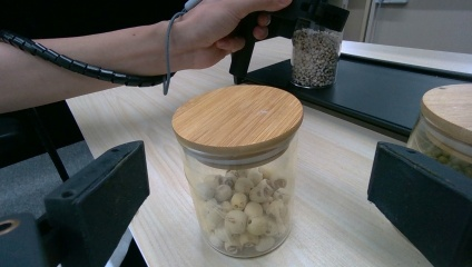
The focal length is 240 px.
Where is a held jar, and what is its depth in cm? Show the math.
Position in the image: (316, 51)
Edges: (292, 56), (337, 59)
Span in pixels = sqrt((337 - 292)**2 + (59 - 56)**2) = 45 px
True span ~ 6.3 cm
Depth = focal length * true span / span in pixels = 240 * 6.3 / 45 = 33.6 cm
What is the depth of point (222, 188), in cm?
12.1
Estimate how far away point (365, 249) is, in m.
0.148
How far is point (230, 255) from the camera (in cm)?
15.0
